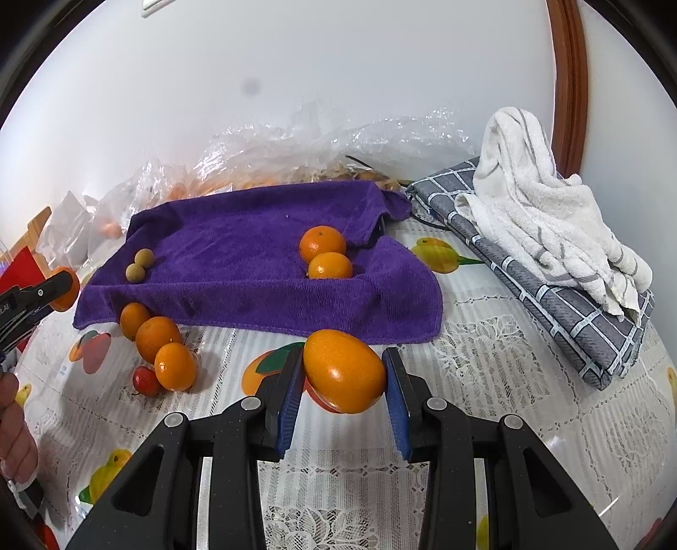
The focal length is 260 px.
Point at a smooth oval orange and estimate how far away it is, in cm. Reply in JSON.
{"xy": [344, 371], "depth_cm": 9.6}
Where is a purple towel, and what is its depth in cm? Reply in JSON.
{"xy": [229, 264], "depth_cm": 24.9}
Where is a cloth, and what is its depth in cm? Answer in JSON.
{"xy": [544, 218], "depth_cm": 17.7}
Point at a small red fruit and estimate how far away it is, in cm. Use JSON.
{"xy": [144, 380], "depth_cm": 13.3}
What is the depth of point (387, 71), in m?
0.311
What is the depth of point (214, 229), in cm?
31.6
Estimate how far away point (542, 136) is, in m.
0.177
